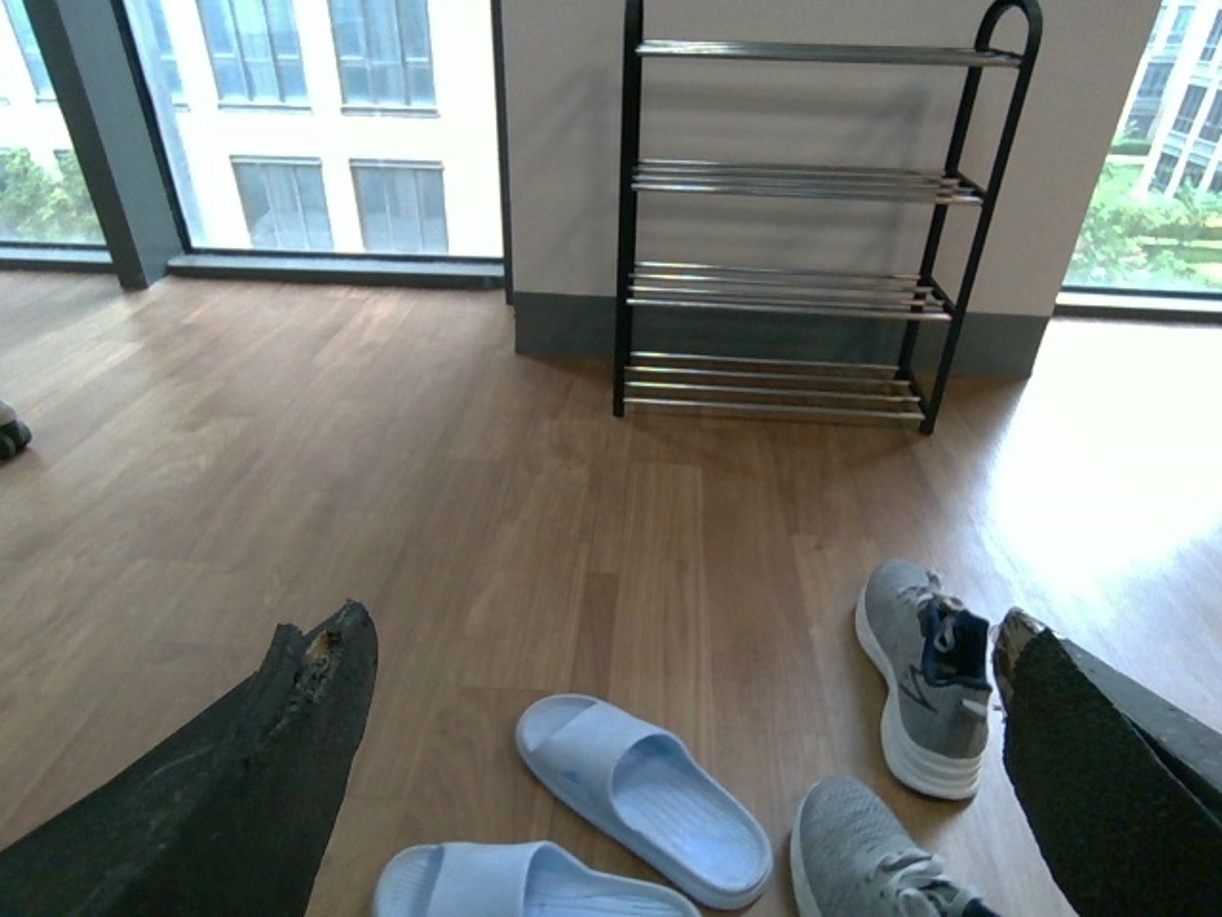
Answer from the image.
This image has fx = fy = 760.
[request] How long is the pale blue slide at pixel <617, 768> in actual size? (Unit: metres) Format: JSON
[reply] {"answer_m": 0.242}
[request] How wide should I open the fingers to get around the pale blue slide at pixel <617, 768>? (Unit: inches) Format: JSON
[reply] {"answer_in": 3.4}
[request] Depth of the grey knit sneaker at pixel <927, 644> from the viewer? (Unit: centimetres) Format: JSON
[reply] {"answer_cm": 65.6}
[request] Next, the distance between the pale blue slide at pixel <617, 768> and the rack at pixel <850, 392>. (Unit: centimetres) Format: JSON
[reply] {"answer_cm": 86.2}
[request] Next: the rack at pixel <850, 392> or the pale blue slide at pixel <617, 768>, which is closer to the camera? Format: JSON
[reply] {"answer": "pale blue slide"}
